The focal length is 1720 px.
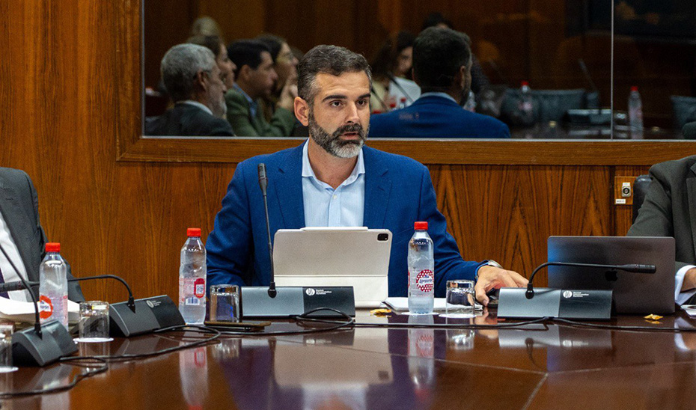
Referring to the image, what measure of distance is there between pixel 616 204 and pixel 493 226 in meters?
0.56

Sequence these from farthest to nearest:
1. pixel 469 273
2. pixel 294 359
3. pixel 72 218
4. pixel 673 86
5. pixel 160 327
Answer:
pixel 673 86, pixel 72 218, pixel 469 273, pixel 160 327, pixel 294 359

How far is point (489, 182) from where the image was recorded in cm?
768

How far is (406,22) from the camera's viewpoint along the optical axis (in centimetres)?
892

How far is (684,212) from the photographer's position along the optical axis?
5473 mm

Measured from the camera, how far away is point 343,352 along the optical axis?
3369 millimetres

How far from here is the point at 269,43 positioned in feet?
28.4

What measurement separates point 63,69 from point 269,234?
3699mm

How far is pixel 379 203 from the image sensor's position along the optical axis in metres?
5.41

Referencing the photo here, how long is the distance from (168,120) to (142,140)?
24 centimetres

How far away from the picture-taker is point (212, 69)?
8258 mm

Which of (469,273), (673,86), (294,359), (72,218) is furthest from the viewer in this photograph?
(673,86)

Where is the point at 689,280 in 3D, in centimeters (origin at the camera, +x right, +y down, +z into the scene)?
(92, 20, 462)

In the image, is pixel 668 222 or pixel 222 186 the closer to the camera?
pixel 668 222

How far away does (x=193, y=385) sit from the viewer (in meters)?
2.79

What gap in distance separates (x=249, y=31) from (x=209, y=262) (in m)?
3.50

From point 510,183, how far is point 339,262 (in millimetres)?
3329

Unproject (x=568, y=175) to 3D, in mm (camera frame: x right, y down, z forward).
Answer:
(984, -132, 7664)

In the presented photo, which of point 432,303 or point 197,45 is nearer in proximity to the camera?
point 432,303

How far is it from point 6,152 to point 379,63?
2.13 m

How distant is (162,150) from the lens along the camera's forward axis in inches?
302

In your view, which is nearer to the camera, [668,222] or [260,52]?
[668,222]

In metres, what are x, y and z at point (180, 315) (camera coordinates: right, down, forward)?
(-0.38, 0.25, 3.95)
